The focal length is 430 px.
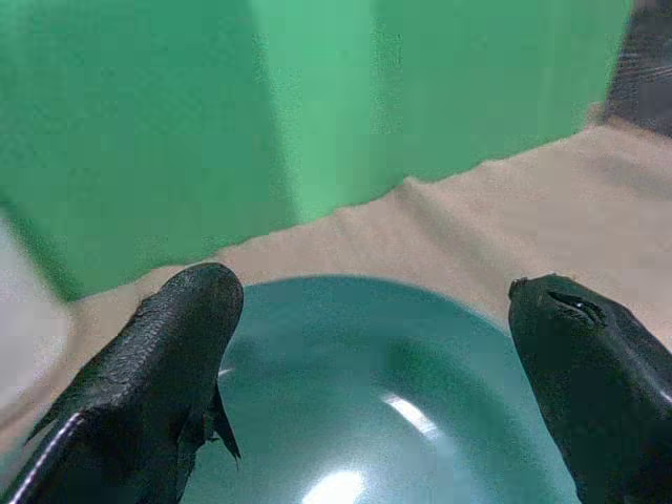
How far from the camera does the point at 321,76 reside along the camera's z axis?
293 millimetres

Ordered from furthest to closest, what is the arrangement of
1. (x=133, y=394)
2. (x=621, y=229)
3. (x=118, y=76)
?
(x=621, y=229) > (x=118, y=76) > (x=133, y=394)

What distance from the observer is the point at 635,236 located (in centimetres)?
30.0

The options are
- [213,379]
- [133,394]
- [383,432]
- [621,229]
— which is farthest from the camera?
[621,229]

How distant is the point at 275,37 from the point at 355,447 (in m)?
0.24

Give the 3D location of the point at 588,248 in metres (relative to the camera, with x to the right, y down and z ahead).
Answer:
(0.171, -0.005, 0.296)

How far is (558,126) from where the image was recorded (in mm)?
412

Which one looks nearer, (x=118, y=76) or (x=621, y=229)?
(x=118, y=76)

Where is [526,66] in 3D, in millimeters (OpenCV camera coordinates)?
(156, -158, 359)

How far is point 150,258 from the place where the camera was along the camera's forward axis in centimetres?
30.9

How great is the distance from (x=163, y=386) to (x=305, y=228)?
0.29 m

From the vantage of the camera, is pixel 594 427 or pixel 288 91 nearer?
pixel 594 427

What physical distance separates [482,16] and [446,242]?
0.17 metres

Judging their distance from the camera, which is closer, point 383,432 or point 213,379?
point 213,379

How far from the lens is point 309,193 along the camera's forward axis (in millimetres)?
335

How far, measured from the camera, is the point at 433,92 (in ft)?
1.09

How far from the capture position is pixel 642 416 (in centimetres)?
6.1

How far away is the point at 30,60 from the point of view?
0.23 m

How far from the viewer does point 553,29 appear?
35.1 cm

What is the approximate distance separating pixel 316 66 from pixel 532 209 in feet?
0.65

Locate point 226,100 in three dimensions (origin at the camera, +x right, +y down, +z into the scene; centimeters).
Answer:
(-7.3, -10.0, 27.6)

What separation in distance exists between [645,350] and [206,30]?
26.7 centimetres

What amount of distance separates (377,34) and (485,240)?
163 millimetres
